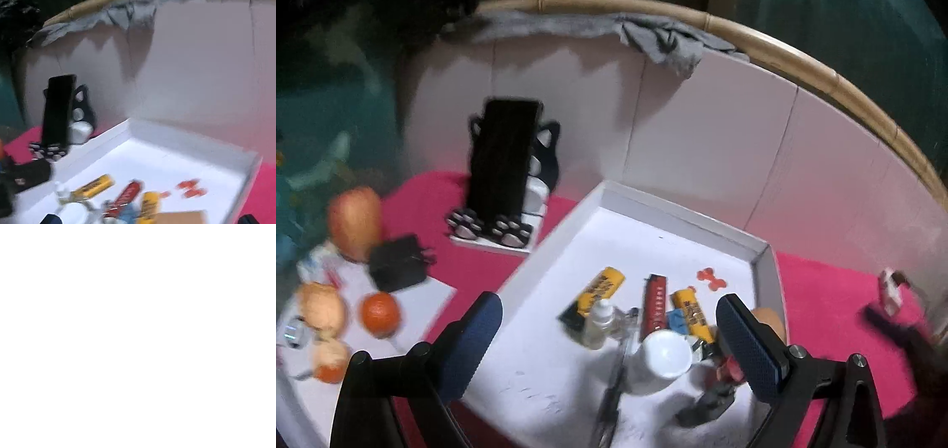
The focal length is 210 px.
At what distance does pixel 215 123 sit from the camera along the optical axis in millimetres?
313

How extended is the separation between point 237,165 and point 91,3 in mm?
391

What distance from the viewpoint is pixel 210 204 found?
0.23 m

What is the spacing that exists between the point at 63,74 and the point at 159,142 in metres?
0.26

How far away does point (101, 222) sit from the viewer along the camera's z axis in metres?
0.20

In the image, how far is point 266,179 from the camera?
0.25 metres

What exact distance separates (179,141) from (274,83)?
0.18 m

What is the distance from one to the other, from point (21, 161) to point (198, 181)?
1.192ft

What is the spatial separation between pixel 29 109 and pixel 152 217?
521 mm

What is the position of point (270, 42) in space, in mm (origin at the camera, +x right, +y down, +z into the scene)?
(172, -103, 228)

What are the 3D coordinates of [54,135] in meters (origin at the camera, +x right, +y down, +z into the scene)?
(-0.156, 0.039, 0.370)

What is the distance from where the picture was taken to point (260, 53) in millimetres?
242

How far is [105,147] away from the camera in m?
0.37

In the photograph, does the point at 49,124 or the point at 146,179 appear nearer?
the point at 146,179

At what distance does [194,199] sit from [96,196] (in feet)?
0.45

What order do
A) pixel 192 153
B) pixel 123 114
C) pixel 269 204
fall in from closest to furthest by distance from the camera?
pixel 269 204
pixel 192 153
pixel 123 114

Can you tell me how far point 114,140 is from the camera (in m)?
0.38

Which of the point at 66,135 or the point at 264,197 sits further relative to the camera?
the point at 66,135

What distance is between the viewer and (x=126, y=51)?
1.145 feet

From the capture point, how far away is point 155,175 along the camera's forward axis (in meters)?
0.30

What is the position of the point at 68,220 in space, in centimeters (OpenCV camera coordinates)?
(-6.8, 9.9, 16.9)

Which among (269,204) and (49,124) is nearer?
(269,204)

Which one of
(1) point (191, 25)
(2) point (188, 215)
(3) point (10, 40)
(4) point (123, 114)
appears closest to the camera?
(2) point (188, 215)
